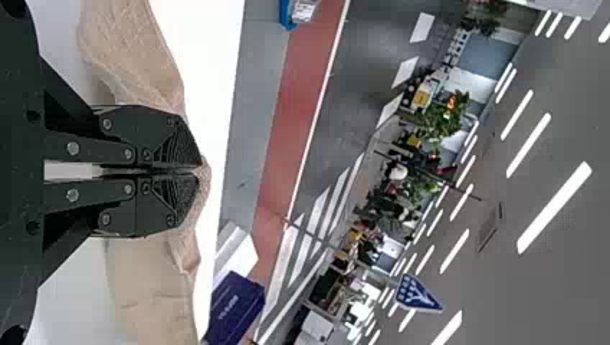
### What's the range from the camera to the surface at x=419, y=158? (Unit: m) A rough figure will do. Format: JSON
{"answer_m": 8.9}

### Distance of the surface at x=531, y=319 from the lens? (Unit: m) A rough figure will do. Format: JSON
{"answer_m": 3.1}

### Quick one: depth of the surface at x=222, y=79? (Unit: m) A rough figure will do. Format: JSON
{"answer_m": 0.5}

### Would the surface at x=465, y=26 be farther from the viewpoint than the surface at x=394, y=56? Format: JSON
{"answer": true}

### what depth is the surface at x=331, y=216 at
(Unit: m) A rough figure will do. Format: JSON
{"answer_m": 6.5}

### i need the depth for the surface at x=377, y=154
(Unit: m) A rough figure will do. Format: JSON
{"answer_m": 7.8}

